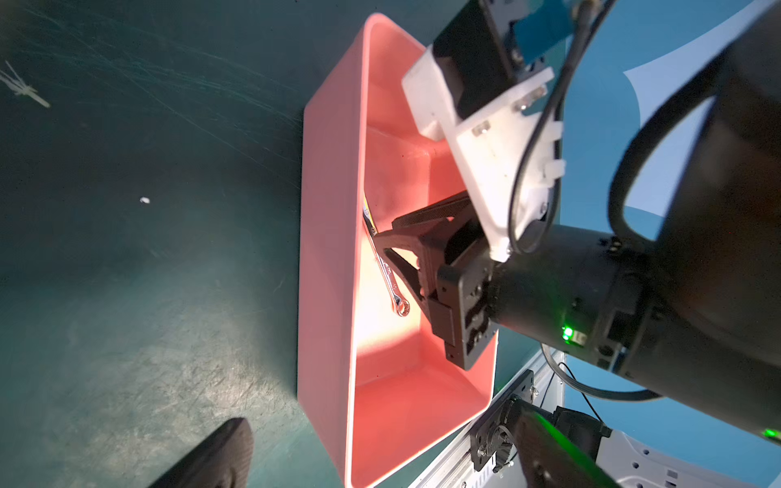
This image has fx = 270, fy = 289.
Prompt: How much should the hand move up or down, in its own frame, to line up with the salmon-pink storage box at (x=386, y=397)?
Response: Move 12.1cm down.

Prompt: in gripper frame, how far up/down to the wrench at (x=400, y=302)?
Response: You'd move 7.3cm down.

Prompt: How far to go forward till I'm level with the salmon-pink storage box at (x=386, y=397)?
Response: Approximately 9.4cm.

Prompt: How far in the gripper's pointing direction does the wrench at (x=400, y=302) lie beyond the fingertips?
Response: 15.5cm along the approach axis.

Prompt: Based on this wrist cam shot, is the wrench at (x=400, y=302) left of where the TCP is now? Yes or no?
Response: No

